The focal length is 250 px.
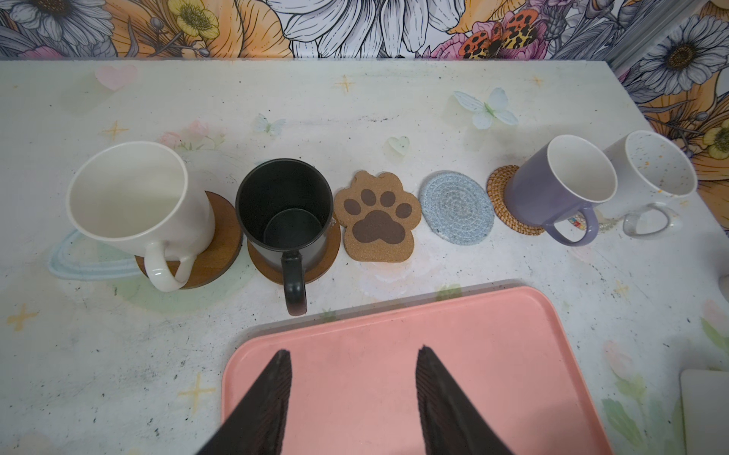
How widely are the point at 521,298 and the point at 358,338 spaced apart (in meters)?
0.212

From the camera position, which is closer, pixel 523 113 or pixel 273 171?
pixel 273 171

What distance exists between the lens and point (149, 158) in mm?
218

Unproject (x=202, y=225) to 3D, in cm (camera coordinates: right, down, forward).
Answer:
(-14.3, 0.4, 23.9)

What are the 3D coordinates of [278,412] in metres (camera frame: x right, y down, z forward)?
(-0.024, 0.057, 0.080)

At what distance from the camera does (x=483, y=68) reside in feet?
1.597

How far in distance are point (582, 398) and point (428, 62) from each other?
50.7cm

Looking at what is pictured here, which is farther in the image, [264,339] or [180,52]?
[180,52]

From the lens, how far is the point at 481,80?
1.549 ft

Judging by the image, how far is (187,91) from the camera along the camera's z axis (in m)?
0.374

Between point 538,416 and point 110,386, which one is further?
point 538,416

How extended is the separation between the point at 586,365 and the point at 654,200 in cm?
19.9

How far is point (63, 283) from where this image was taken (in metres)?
0.263

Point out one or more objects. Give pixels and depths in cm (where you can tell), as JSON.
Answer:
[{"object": "tan woven round", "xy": [499, 197], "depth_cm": 37.3}, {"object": "black mug", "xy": [284, 212], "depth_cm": 30.2}, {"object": "bench", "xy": [276, 102], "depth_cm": 38.8}, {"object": "bare paw-shaped coaster", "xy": [376, 216], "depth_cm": 33.3}, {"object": "lavender mug", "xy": [559, 189], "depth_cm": 28.7}, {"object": "speckled white mug", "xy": [650, 172]}]

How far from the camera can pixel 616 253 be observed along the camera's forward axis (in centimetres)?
37.1

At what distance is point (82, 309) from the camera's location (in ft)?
0.841

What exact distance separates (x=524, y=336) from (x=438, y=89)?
14.82 inches

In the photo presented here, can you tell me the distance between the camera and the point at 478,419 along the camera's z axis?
64 mm
